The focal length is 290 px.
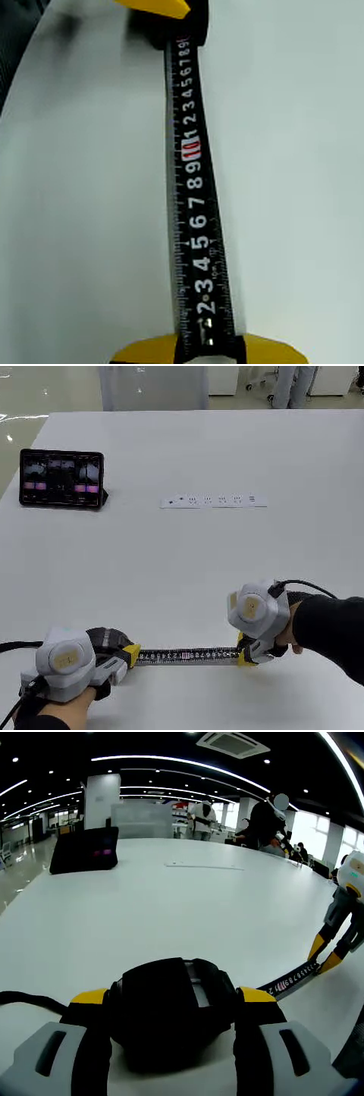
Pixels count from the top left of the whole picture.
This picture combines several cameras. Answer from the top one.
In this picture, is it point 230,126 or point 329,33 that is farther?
point 329,33

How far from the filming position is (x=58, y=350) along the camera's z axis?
0.13 metres

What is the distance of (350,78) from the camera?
16.9 centimetres

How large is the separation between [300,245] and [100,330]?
0.11 meters

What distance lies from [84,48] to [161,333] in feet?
0.71

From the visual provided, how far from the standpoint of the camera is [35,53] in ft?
0.72

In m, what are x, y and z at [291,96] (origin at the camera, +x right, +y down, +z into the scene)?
(0.069, -0.055, 0.168)

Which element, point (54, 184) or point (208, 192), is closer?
point (208, 192)

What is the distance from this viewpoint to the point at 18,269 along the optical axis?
14.8 cm

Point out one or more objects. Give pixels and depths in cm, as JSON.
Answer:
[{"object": "blade", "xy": [195, 216], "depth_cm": 12.5}]

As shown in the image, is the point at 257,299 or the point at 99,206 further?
the point at 99,206

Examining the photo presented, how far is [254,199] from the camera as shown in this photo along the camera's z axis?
146 mm

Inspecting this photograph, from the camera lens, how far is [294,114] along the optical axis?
16.3 cm

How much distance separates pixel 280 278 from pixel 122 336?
3.36 inches

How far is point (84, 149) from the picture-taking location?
0.17m

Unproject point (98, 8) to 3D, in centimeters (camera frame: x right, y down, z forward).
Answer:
(-8.4, -16.6, 23.2)

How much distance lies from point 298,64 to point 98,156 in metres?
0.15

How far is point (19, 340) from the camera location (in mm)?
131
